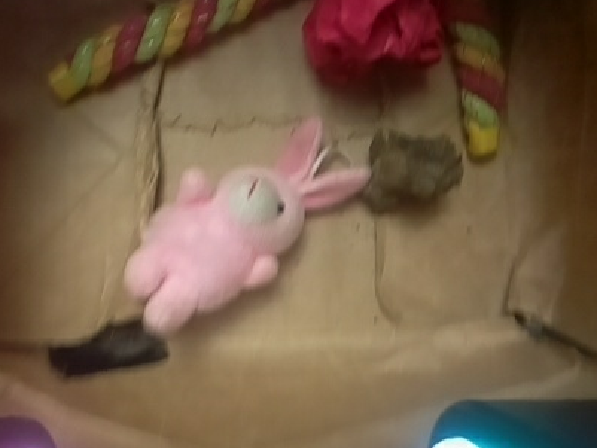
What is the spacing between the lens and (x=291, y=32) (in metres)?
0.216

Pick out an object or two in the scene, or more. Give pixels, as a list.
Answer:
- striped rope cane [180, 17]
- pink bunny [225, 225]
- red paper [375, 2]
- dark scrap [107, 347]

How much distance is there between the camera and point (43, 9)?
0.199 metres

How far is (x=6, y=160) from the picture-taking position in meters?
0.196

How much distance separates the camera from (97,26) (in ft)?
0.667
